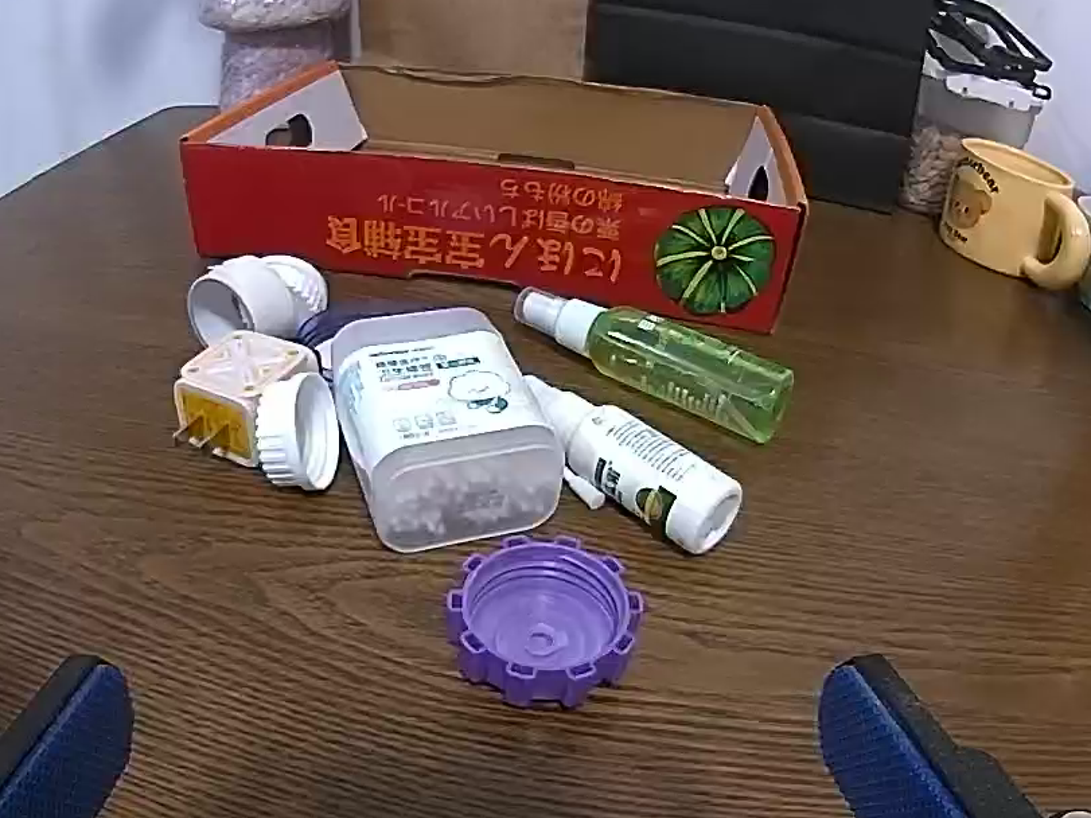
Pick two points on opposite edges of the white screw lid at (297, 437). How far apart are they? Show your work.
Actual size ≈ 3.8 cm
Endpoints: (294, 376), (300, 489)
Size in the image = √((300 - 294)² + (489 - 376)²) = 113 px
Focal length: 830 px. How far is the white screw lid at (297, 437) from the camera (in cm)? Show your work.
Distance from the camera = focal length × actual size / size in the image = 830 × 3.8 / 113 = 27.9 cm
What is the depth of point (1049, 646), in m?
0.232
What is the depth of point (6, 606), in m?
0.237
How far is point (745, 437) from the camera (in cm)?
32.7
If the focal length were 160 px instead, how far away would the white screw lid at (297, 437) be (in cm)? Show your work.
Distance from the camera = focal length × actual size / size in the image = 160 × 3.8 / 113 = 5.4 cm
